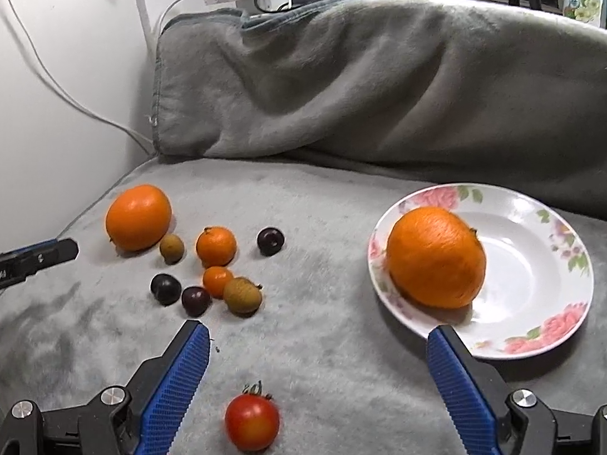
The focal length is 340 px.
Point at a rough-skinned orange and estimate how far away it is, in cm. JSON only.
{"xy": [435, 256], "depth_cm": 19.1}
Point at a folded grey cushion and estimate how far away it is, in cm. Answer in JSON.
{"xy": [423, 81], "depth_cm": 29.1}
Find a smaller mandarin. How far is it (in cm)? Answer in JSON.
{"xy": [218, 280], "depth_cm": 26.2}
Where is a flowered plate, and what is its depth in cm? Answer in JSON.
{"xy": [551, 270], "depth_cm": 22.4}
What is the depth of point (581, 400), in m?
0.15
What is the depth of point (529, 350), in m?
0.17
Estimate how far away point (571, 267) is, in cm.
21.1
